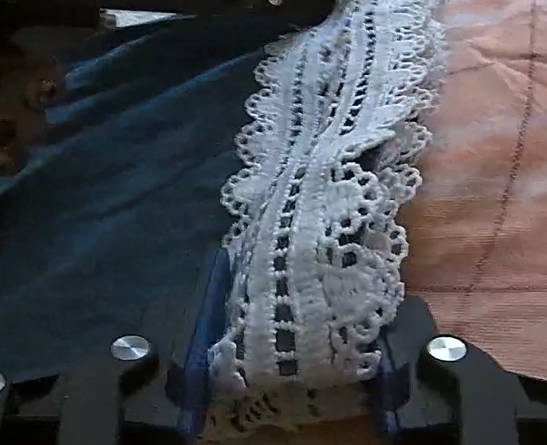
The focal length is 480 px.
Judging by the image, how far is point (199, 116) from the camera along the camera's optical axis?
0.556ft

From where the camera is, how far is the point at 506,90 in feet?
0.412

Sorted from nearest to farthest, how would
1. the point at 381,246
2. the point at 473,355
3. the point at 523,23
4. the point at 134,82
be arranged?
the point at 473,355
the point at 381,246
the point at 523,23
the point at 134,82

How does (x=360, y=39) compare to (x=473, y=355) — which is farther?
(x=360, y=39)

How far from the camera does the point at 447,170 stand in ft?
0.398

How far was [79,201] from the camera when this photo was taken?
6.70 inches

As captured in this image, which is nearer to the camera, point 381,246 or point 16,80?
point 381,246

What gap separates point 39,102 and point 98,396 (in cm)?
13.0

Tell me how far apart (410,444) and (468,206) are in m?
0.064

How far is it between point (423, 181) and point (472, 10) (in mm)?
79

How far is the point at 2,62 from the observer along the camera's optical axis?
0.141m

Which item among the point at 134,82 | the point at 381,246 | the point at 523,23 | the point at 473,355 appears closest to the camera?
the point at 473,355

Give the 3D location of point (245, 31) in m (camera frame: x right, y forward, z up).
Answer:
(-0.012, 0.185, 0.078)

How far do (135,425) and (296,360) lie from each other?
0.033 meters

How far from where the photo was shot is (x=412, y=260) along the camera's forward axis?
11.3 cm

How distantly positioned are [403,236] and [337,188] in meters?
0.019

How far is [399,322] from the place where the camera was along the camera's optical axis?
9.0 cm

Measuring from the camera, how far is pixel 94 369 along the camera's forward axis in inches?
2.91

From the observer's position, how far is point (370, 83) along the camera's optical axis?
0.138 metres

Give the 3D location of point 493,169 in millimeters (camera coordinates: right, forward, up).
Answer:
(57, 114, 12)

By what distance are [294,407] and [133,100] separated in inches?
5.64

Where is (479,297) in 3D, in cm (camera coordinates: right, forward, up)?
(4.5, 10.0, -1.8)

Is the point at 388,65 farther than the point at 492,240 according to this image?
Yes
